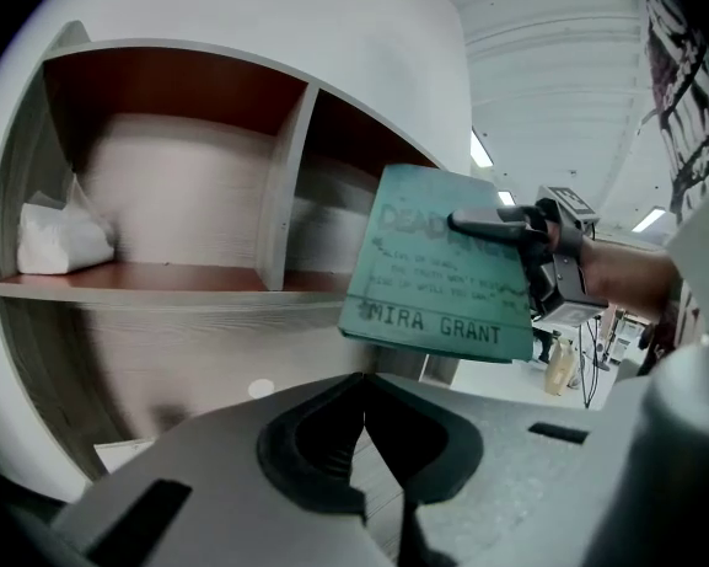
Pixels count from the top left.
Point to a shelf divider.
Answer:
(285, 188)
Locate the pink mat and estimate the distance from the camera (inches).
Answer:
No pink mat in view
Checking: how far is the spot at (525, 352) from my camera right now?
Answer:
Roughly 4.6 inches
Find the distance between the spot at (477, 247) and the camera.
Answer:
Roughly 6.5 inches
